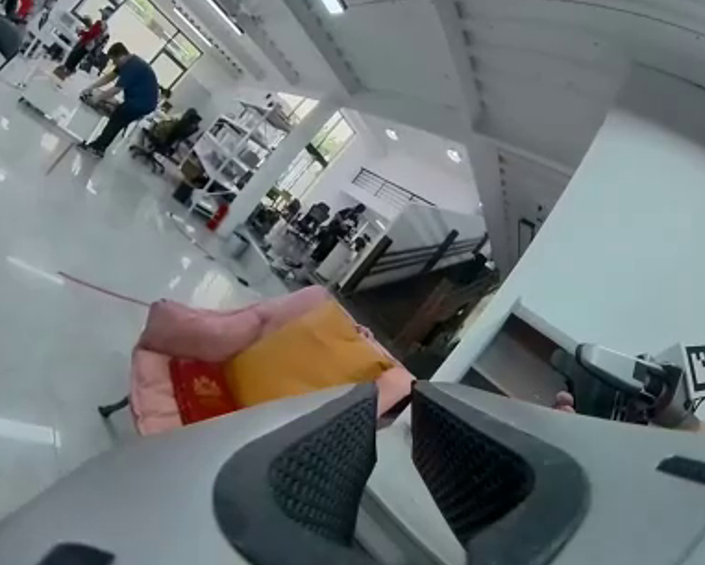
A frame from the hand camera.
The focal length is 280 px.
The depth of the book at (197, 391) is 2.6 feet.
In camera coordinates, the spot at (176, 232) has a depth of 9.5 feet.
In this image, the spot at (494, 80) is behind the spot at (598, 36) by roughly 3.0 feet.
The distance separating the book at (197, 391) and the spot at (491, 152) is roughly 10.2 feet.
The distance from the spot at (494, 80) to the spot at (345, 84) is 7.4 feet.
In this image, the depth of the spot at (491, 152) is roughly 8.3 feet.
